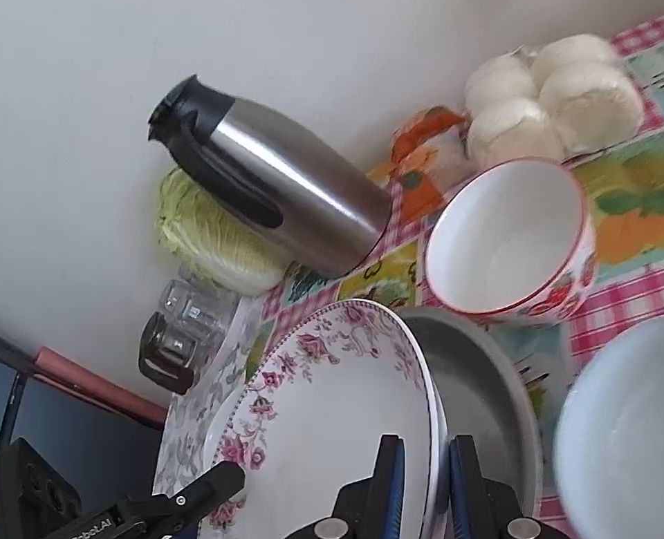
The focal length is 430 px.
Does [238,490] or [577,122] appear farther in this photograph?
[577,122]

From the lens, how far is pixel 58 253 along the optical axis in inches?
34.69

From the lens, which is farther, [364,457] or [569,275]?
[569,275]

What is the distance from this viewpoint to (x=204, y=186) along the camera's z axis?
0.36 metres

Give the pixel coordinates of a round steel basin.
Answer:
(474, 373)

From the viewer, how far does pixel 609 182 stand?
0.26 metres

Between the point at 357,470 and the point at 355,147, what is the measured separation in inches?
19.57

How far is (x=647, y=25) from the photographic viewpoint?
30.5 centimetres

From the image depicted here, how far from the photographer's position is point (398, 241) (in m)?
0.43

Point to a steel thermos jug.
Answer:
(273,188)

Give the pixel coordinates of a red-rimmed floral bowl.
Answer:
(509, 235)

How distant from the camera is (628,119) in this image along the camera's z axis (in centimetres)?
24.5

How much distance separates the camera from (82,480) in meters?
1.20

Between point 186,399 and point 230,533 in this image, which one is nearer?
point 230,533

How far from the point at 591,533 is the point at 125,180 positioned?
0.80 metres

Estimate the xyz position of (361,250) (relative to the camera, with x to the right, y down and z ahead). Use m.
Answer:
(0.032, -0.021, 0.464)

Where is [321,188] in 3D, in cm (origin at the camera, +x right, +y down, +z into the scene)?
(-1.3, -8.3, 43.2)

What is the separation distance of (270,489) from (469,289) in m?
0.18

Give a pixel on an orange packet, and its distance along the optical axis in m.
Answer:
[419,153], 0.404 m

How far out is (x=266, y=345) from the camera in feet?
1.78

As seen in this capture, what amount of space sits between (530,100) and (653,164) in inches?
4.10
